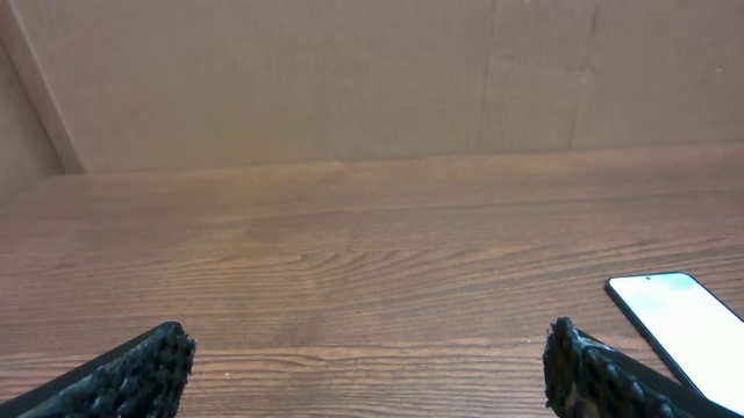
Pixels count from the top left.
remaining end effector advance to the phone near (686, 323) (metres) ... 0.150
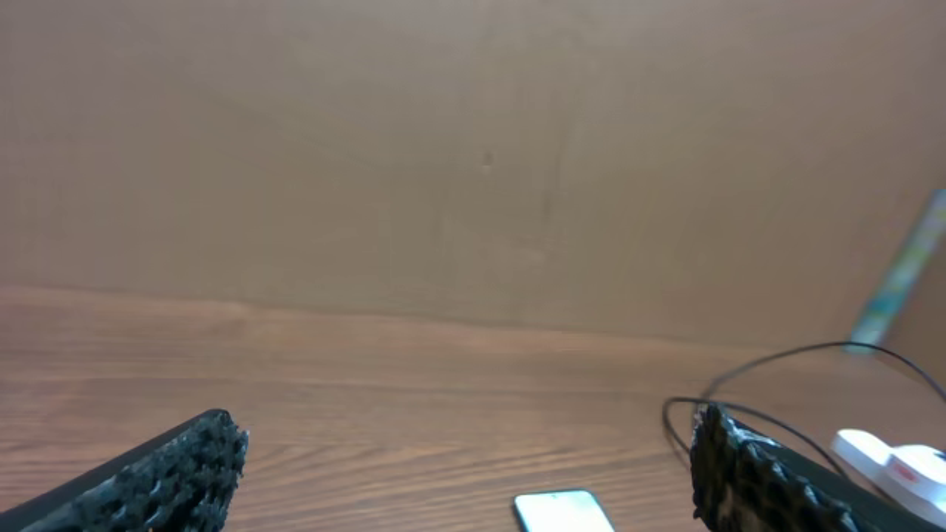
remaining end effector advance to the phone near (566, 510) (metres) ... 0.195
